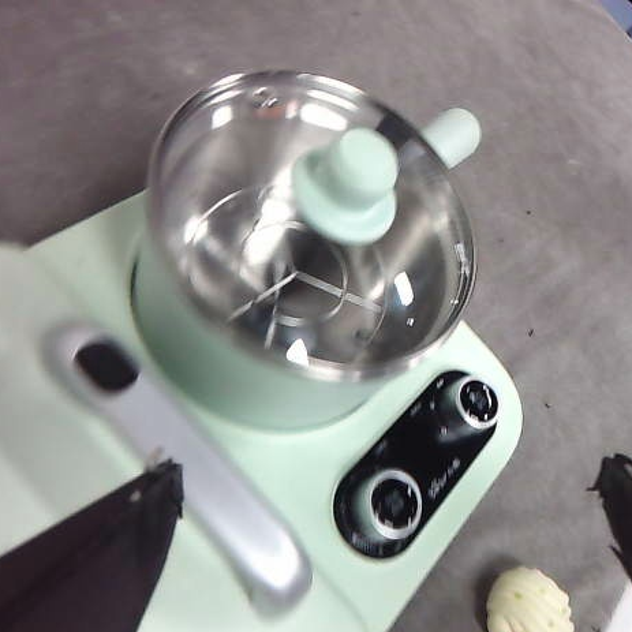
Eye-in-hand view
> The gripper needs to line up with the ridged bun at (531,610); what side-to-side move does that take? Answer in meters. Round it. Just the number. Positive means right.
0.08
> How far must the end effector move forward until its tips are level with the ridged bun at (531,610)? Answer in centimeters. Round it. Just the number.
19
